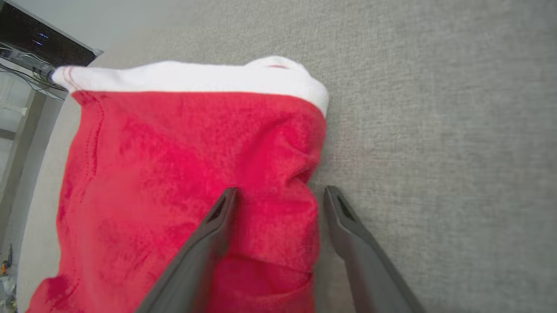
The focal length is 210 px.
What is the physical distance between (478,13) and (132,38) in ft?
1.092

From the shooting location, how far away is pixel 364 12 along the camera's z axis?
0.361ft

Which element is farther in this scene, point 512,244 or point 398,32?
point 398,32

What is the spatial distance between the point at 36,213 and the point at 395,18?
50.4cm

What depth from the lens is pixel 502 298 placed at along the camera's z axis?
64mm

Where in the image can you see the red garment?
(174, 151)

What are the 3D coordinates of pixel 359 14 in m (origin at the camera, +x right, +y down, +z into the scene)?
(0.043, -0.084, 0.111)

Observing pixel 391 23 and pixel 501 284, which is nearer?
pixel 501 284

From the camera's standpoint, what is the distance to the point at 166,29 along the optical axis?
0.216m

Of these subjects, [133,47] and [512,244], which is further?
[133,47]

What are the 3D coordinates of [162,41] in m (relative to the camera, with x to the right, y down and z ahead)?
(-0.118, -0.136, 0.214)

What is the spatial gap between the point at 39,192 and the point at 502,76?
53.1cm

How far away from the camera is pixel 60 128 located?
0.323 m

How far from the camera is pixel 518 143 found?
7.0 centimetres

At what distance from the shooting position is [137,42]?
246 mm

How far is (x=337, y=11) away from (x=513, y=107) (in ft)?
0.314

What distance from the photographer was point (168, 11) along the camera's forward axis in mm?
227

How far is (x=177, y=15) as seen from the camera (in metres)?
0.213
